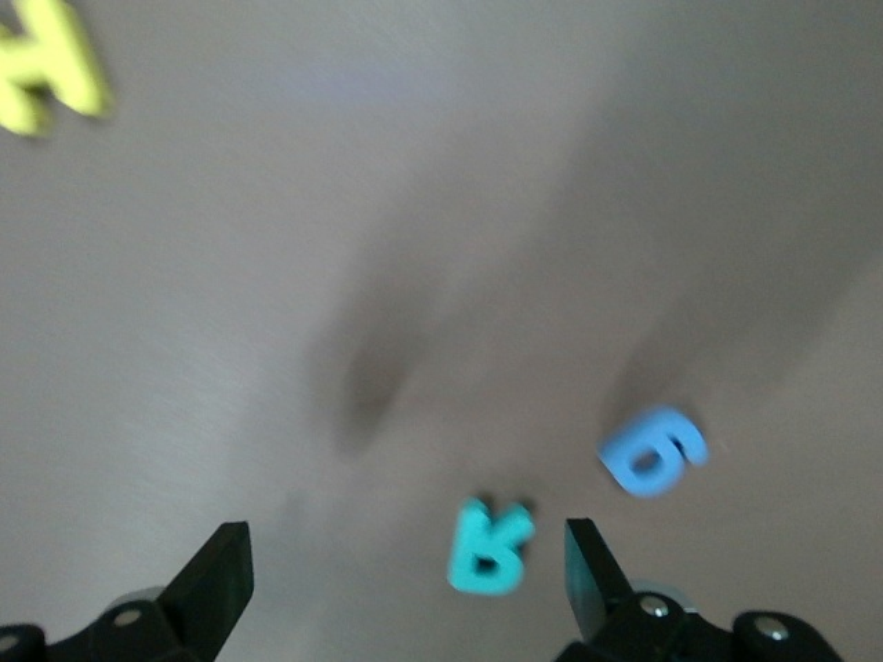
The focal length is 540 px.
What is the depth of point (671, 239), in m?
0.174
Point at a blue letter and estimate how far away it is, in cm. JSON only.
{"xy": [486, 566], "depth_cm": 19.8}
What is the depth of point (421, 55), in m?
0.160
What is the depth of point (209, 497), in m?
0.195
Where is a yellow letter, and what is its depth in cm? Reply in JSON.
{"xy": [50, 55], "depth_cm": 15.0}
